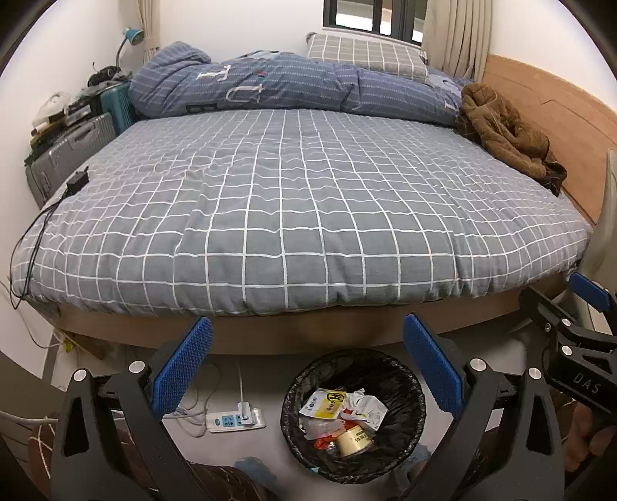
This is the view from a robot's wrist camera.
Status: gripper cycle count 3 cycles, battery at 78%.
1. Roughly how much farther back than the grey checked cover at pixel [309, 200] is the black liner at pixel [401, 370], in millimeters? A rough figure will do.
71 mm
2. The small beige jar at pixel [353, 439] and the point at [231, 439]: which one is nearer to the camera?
the small beige jar at pixel [353, 439]
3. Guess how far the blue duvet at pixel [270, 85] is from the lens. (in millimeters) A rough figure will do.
764 mm
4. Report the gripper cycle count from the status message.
The gripper cycle count is 3 cycles.
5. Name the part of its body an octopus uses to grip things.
An octopus grips things with the suckers on its arms.
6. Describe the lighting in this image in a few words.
Bright, fairly even indoor lighting.
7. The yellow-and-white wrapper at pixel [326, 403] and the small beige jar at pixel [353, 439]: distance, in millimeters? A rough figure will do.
116 mm
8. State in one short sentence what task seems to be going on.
The gripper seems to be tidying a bedroom, perhaps handling the trash or the bedding.
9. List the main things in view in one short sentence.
In view are a bed with a checked cover, a rolled blue quilt, a pillow, a brown garment, a suitcase, a power strip, a lined trash bin and black gripper fingers with blue pads.
